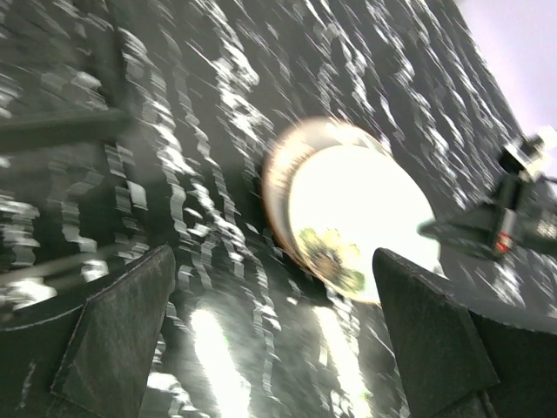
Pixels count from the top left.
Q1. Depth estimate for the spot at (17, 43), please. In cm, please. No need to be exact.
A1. I'd estimate 36 centimetres.

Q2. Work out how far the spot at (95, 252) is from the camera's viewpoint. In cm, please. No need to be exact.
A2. I'd estimate 33 centimetres.

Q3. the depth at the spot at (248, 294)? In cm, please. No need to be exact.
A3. 37 centimetres or so.

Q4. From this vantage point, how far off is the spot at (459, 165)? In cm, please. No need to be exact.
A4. 59 centimetres or so.

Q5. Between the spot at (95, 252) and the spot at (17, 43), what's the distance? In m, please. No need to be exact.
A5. It comes to 0.24 metres.

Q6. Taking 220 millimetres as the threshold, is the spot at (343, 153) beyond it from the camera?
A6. Yes

